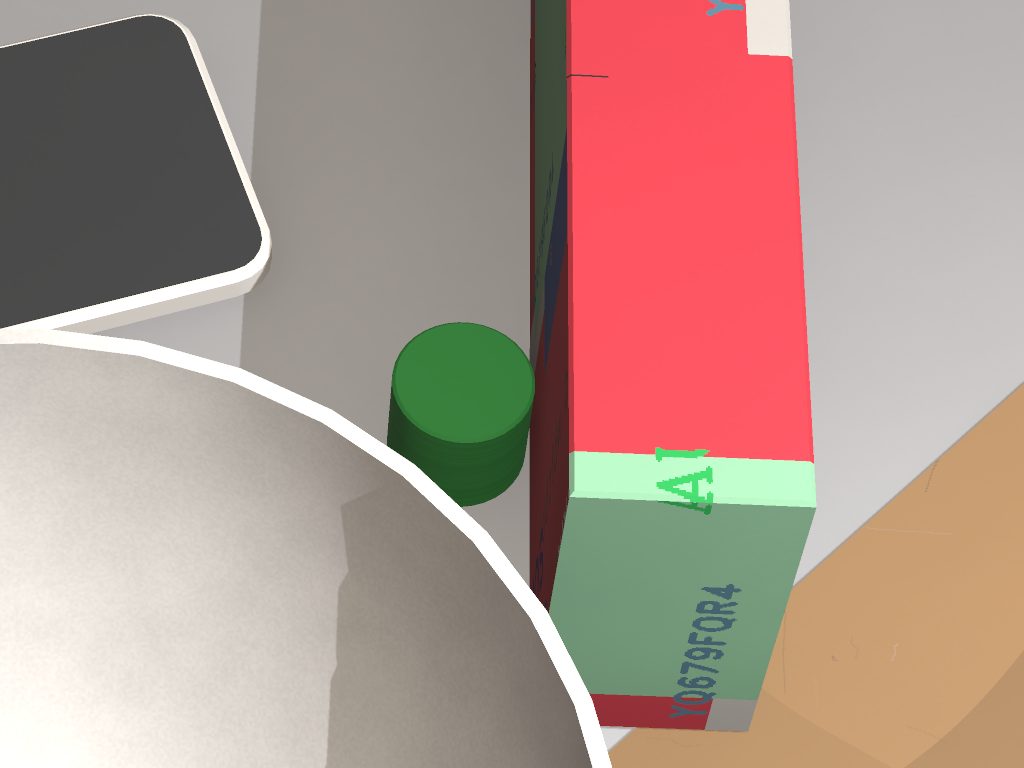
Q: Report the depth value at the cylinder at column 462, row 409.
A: 23.8 inches or so.
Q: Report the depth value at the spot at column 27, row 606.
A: 22.5 inches or so.
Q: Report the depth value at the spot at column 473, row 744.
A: 21.4 inches or so.
